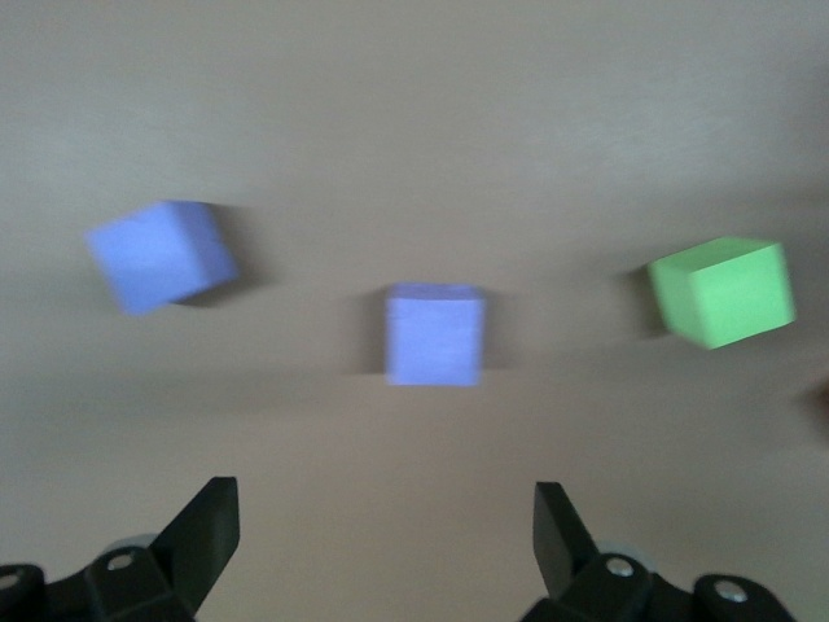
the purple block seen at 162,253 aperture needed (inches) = 3.3
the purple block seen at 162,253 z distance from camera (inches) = 12.8
